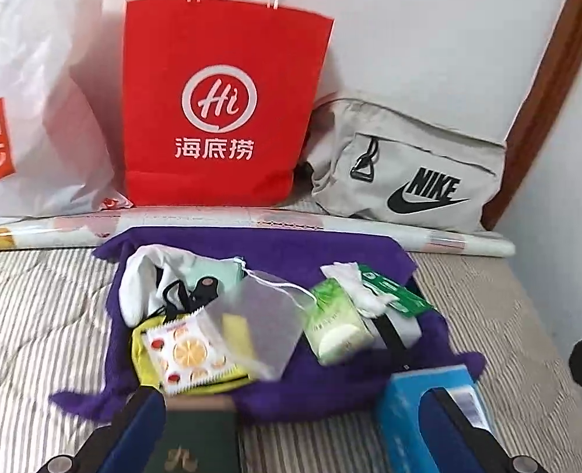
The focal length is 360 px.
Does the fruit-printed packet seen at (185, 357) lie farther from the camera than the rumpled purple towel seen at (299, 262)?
no

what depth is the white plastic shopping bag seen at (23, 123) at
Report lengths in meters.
0.277m

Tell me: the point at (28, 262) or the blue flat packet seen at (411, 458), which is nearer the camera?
the blue flat packet seen at (411, 458)

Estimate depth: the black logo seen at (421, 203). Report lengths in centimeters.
49.9cm

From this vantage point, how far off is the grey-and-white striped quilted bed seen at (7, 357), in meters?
0.256m

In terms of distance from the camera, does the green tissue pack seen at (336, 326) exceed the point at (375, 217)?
no

